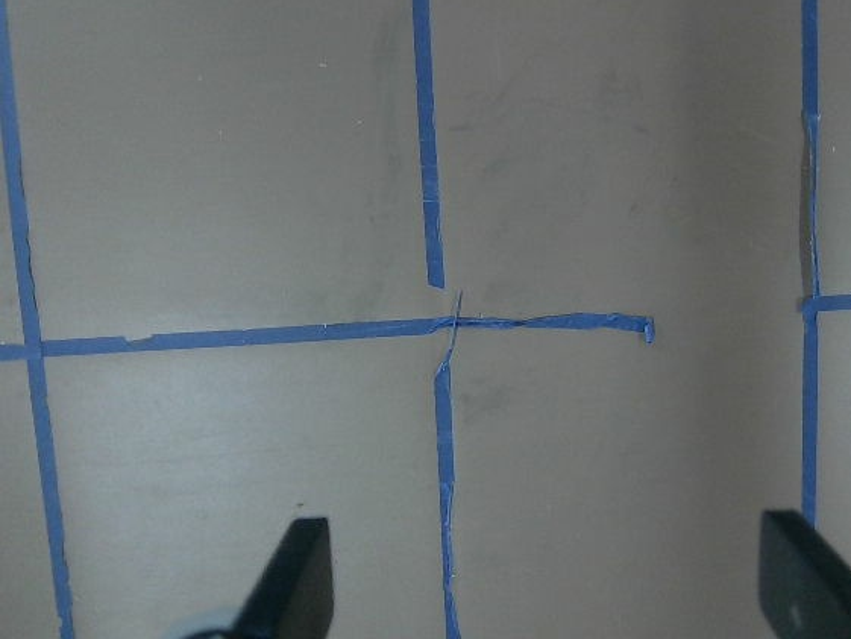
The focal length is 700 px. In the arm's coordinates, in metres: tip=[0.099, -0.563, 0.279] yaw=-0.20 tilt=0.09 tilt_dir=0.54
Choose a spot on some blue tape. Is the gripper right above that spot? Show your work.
Blue tape: pixel (8, 93)
Where the gripper would land: (481, 351)
Error right in the image ≈ -0.271 m
Error up in the image ≈ 0.161 m
Image right, in the arm's axes = (cos(yaw), sin(yaw)) = (cos(-0.20), sin(-0.20)) = (0.980, -0.199)
Image up, in the arm's axes = (-sin(yaw), cos(yaw)) = (0.199, 0.980)
Move = error right · image right + error up · image up = -0.271 · (0.980, -0.199) + 0.161 · (0.199, 0.980) = (-0.234, 0.212) m
New position = tip + move = (0.099, -0.563) + (-0.234, 0.212) = (-0.135, -0.351) m
Distance to move = √((-0.234)² + 0.212²) = 0.316 m
Lined up (within 0.02 m)? 0.316 ≥ 0.02, so no
